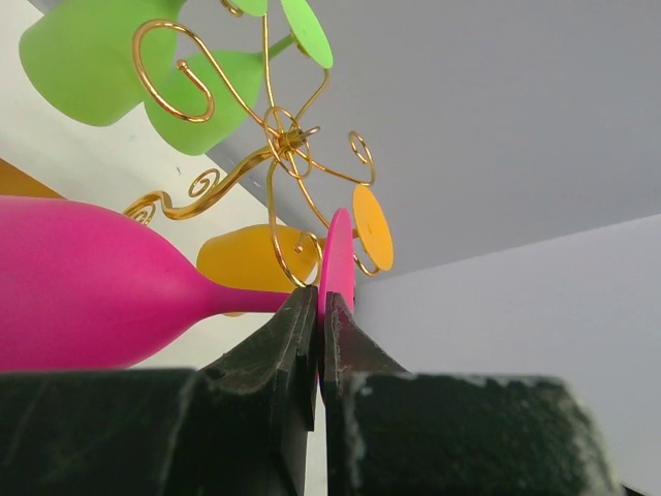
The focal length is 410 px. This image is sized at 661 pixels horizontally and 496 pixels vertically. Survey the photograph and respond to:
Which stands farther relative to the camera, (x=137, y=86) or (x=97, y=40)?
(x=137, y=86)

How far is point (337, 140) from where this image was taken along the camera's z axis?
72.3 cm

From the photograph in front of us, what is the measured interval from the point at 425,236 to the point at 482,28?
1.622 feet

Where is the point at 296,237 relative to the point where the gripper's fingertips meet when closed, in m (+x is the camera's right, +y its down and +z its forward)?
(-0.030, -0.030, 0.219)

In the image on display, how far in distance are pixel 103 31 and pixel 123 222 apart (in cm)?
19.8

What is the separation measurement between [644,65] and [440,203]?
39.6 centimetres

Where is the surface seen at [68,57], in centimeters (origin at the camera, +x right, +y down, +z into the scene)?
(-18.5, -13.5, 27.8)

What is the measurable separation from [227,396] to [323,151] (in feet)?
2.402

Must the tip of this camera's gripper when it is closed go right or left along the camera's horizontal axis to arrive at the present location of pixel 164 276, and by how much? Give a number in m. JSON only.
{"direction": "left", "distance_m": 0.060}

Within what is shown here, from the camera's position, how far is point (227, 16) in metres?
0.545

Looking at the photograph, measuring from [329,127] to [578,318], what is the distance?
25.94 inches

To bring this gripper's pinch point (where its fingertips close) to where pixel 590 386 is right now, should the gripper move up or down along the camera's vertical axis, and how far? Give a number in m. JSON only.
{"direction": "down", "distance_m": 0.251}

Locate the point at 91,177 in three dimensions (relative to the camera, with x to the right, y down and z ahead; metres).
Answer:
(-0.307, -0.094, 0.504)

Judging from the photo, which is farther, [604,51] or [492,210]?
[492,210]

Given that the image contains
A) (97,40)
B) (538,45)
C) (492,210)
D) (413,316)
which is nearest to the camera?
(97,40)

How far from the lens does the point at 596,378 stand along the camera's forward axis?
2.602 feet

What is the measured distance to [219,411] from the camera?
40mm

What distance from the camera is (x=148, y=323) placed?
5.83 inches

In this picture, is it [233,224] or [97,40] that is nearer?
[97,40]

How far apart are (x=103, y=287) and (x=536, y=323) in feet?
3.063

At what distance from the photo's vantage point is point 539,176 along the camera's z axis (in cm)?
78.4

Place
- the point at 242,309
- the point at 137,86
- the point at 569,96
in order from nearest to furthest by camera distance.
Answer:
the point at 242,309 < the point at 137,86 < the point at 569,96

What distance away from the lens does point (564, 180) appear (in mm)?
793

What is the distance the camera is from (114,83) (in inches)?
11.45

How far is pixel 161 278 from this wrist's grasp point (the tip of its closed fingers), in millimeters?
61

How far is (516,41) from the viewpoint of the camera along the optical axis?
0.563 m

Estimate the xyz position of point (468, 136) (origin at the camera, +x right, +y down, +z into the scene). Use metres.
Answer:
(0.235, -0.202, 0.708)
